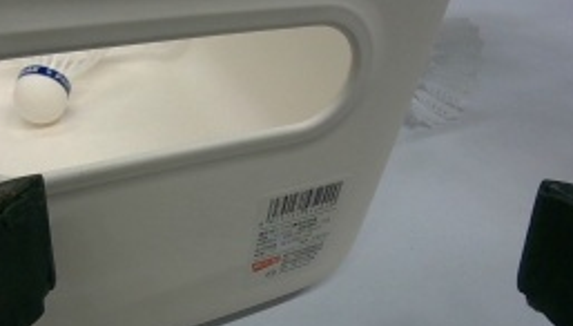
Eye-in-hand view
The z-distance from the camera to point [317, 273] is 7 inches.
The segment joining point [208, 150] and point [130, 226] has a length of 1 inch.
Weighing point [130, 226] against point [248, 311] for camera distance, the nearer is point [130, 226].
